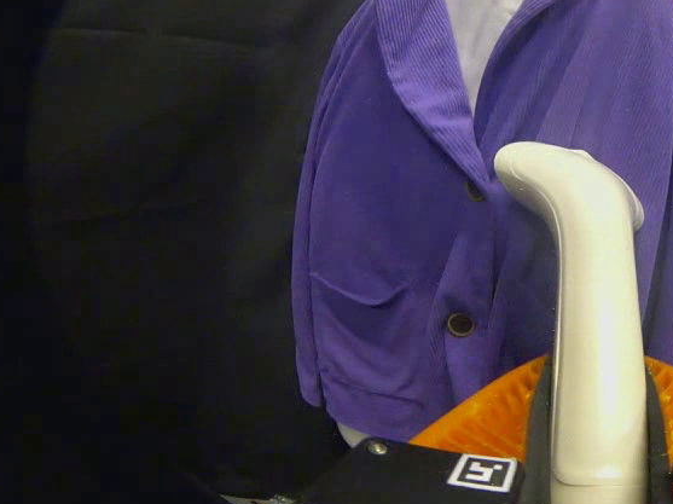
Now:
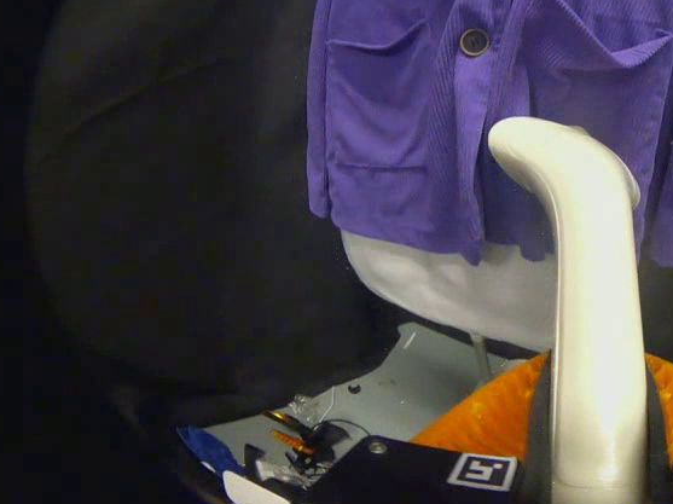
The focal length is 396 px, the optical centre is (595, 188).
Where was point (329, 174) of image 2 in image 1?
[322, 380]
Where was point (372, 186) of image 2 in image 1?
[369, 402]
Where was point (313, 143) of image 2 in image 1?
[303, 347]
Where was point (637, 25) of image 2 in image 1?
hidden
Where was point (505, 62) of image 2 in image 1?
[489, 343]
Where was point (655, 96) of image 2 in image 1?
hidden
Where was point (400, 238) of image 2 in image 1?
hidden
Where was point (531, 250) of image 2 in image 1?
hidden
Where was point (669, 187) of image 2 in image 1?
hidden
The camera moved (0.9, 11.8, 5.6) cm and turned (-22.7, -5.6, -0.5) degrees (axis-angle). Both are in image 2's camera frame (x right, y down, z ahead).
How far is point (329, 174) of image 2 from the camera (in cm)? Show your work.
Same point in image 1: (322, 380)
Lens distortion: too large to triangulate
Depth ≈ 34.9 cm
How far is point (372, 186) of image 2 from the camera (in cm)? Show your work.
Same point in image 1: (369, 402)
Lens distortion: too large to triangulate
Depth ≈ 33.3 cm
